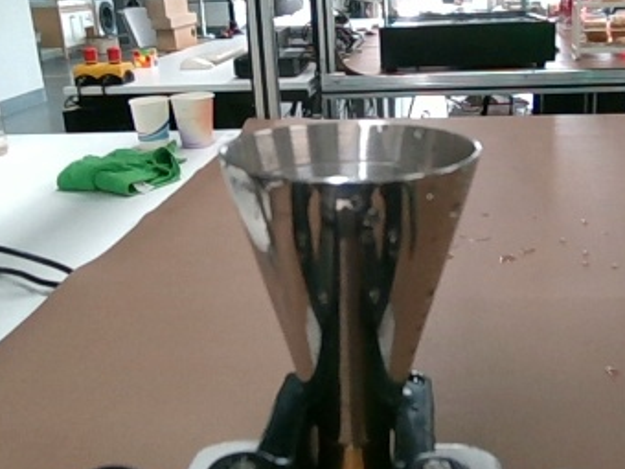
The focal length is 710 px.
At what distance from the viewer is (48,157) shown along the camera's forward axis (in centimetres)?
125.6

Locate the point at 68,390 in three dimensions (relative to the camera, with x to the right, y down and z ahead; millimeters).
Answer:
(-168, 108, 533)

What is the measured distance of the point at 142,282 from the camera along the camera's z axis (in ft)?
2.311

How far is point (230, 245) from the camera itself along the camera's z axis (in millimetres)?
774

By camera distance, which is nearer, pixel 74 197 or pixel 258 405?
pixel 258 405

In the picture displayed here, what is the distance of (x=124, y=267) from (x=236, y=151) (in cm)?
62.9

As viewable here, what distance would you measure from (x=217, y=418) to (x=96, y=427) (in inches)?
3.03

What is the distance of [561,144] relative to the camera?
1070mm

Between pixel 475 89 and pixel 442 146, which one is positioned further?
pixel 475 89

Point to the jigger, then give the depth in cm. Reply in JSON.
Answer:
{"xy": [350, 219], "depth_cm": 11.5}

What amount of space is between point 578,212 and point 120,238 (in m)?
0.514

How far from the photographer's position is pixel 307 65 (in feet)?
7.079

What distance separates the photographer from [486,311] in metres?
0.586

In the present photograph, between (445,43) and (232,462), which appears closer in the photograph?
(232,462)

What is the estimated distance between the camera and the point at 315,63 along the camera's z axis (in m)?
2.105

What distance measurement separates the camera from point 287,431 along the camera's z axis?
5.54 inches

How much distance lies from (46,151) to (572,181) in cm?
90.1

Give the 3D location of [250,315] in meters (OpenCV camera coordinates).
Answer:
(-0.050, 0.067, 0.617)
